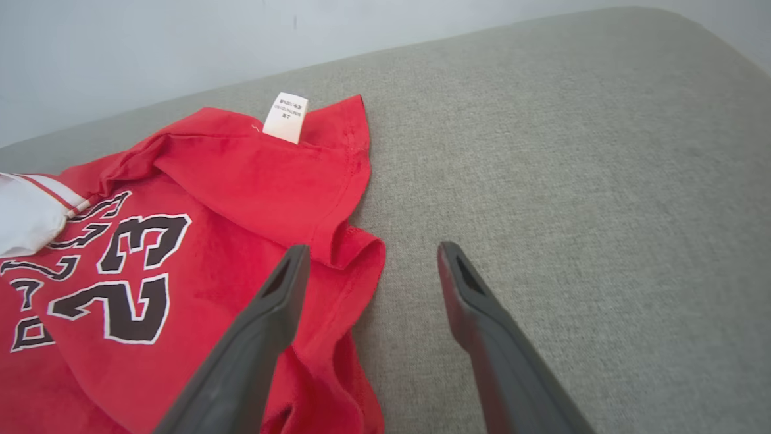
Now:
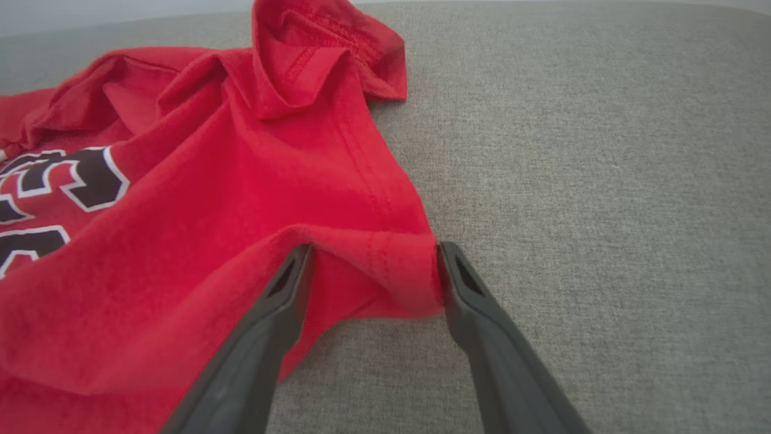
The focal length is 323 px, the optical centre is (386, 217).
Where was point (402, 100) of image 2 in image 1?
[362, 120]
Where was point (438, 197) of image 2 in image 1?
[391, 175]
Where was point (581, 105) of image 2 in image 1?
[487, 100]
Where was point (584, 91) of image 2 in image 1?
[488, 91]
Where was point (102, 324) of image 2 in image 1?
[184, 280]
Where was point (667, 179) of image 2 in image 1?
[548, 135]
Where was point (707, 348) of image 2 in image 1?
[579, 232]
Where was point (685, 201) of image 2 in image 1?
[561, 146]
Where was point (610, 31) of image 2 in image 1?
[509, 46]
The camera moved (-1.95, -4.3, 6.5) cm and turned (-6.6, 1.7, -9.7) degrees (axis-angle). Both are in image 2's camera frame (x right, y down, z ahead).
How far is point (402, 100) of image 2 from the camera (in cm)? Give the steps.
Same point in image 1: (362, 120)
Lens distortion: small
With the camera's turn undone = (362, 120) rotated by (6.6, -1.7, 9.7) degrees = (372, 74)
Parallax in x = 372 - 402 = -30 px
Pixels from centre = 372 - 386 = -14 px
Depth = (focal length * move right - pixels from centre * move ahead) / parallax = (323 * (-1.95) - (-14) * 6.5) / (-30) = (-629.85 - (-91)) / (-30) = -538.85 / (-30) = 18.0 cm
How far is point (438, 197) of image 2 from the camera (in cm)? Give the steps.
Same point in image 1: (391, 175)
Lens distortion: small
With the camera's turn undone = (391, 175) rotated by (6.6, -1.7, 9.7) degrees = (392, 137)
Parallax in y = 137 - 197 = -60 px
Pixels from centre = 137 - 217 = -80 px
Depth = (focal length * move down - pixels from centre * move ahead) / parallax = (323 * (-4.3) - (-80) * 6.5) / (-60) = (-1388.9 - (-520)) / (-60) = -868.9 / (-60) = 14.5 cm
